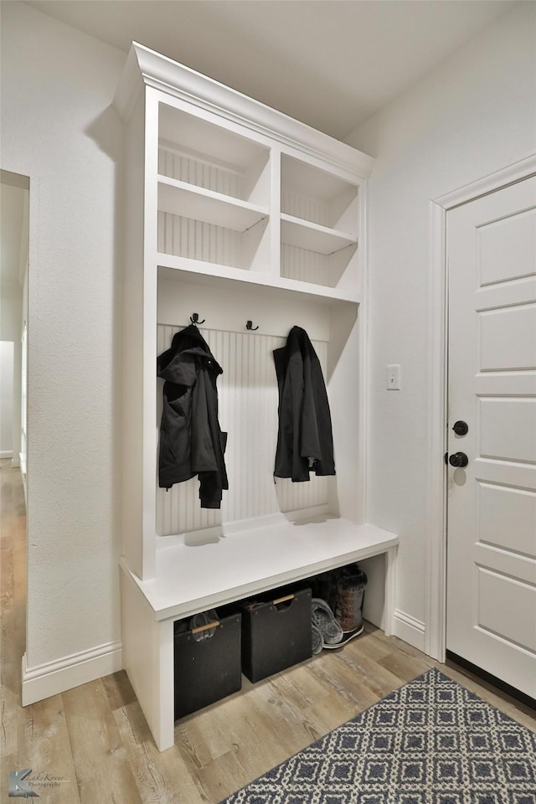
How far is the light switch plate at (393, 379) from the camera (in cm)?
221.1
